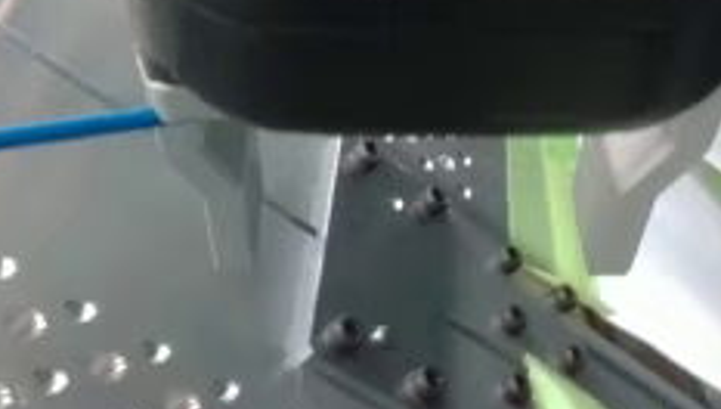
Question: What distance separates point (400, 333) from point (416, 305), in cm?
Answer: 1.7

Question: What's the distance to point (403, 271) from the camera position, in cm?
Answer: 29.8

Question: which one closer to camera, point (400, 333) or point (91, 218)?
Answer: point (91, 218)

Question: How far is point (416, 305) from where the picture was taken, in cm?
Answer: 29.3

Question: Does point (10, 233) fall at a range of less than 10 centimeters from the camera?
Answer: No.

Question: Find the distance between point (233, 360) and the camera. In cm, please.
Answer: 23.3

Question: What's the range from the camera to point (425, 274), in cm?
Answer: 30.7

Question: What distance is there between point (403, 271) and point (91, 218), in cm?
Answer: 10.7

